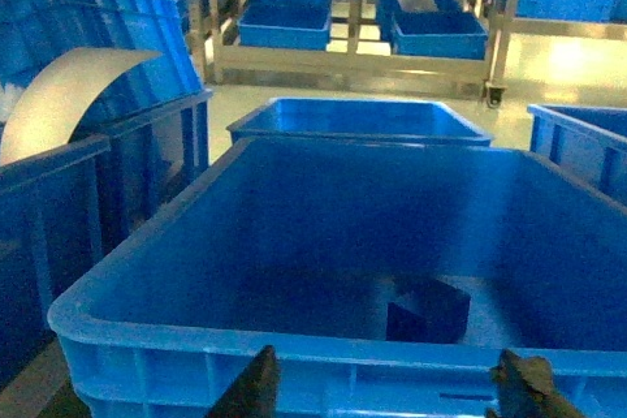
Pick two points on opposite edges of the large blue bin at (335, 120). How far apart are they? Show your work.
Real size: about 32.6 cm
Edge pixels: (240, 119), (471, 123)
Apparent size = sqrt((471 - 240)^2 + (123 - 119)^2) = 231 px
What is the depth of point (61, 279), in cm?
49.5
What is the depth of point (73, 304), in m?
0.20
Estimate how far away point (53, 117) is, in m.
0.51
